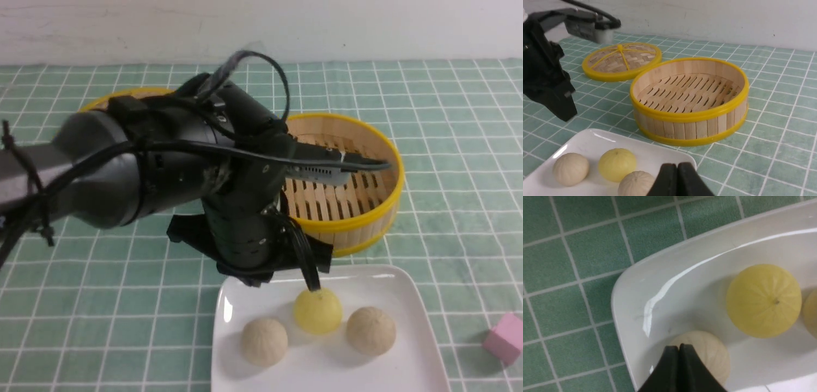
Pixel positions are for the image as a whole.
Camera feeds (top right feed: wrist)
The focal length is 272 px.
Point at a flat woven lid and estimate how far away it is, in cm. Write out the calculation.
Position in the image: (622, 59)
Edge pixels: (582, 68), (661, 56)
Size in the image = √((661 − 582)² + (68 − 56)²) = 80 px
Actual size ≈ 19.8 cm
Depth = focal length × actual size ÷ size in the image = 272 × 19.8 ÷ 80 = 67.3 cm
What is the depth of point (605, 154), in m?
0.387
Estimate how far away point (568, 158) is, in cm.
38.3
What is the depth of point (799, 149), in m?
0.398
